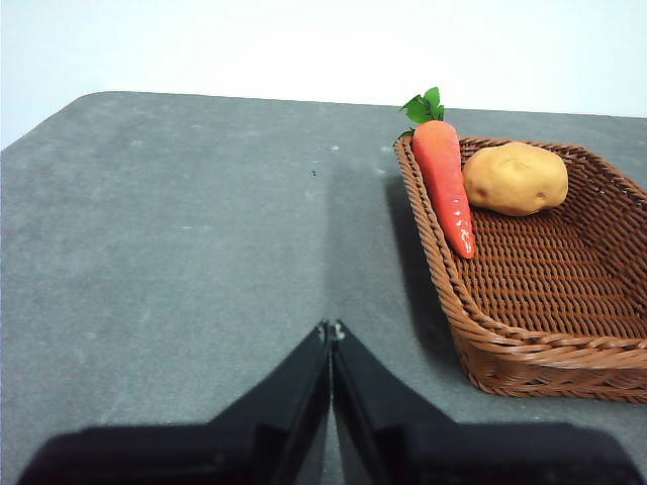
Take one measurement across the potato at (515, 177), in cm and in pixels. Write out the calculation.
Actual size ≈ 6.3 cm
Opposite edges: (508, 144), (524, 215)
Size in pixels = √((524 − 508)² + (215 − 144)²) = 73 px
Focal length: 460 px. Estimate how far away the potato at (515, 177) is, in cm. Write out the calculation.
Depth = focal length × actual size ÷ size in pixels = 460 × 6.3 ÷ 73 = 39.7 cm
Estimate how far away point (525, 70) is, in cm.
73.5
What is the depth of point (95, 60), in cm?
68.3
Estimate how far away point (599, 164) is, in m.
0.416
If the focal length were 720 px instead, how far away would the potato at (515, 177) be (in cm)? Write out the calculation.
Depth = focal length × actual size ÷ size in pixels = 720 × 6.3 ÷ 73 = 62.1 cm
